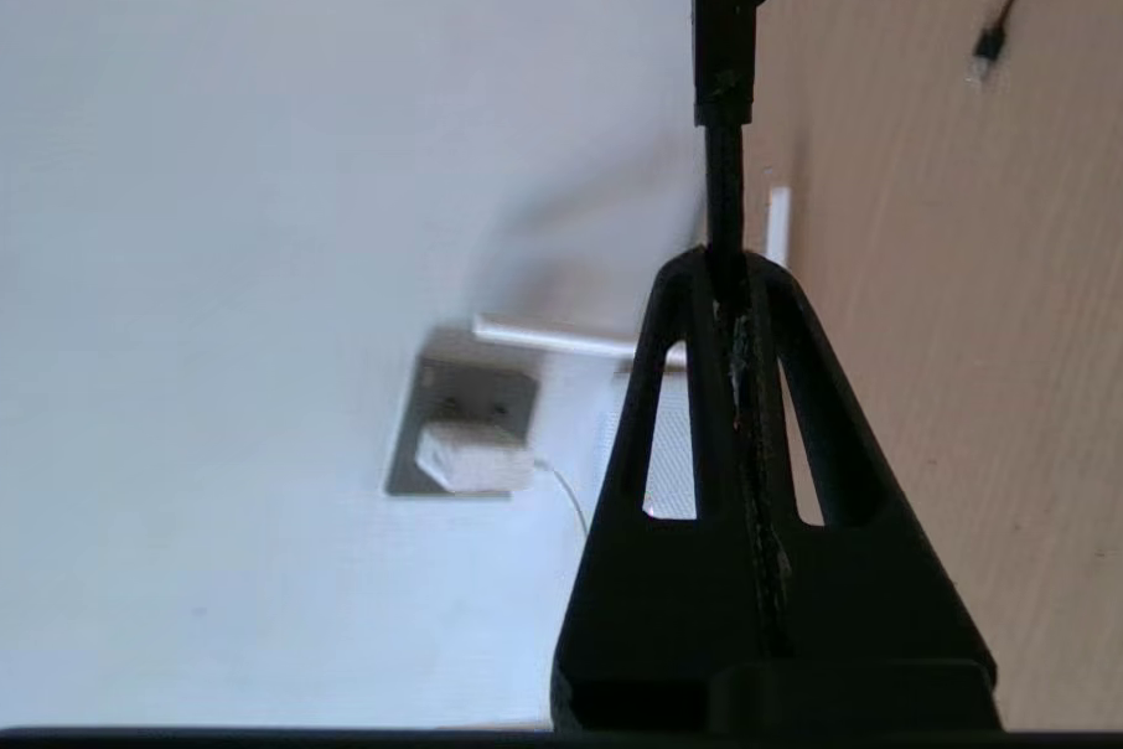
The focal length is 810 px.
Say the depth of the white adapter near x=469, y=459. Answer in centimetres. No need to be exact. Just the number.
49
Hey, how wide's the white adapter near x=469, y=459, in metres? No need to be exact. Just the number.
0.04
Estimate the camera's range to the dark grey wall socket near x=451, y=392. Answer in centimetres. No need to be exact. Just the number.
50
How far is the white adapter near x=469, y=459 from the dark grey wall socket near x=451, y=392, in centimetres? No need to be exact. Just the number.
4
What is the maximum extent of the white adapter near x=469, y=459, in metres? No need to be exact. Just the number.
0.07
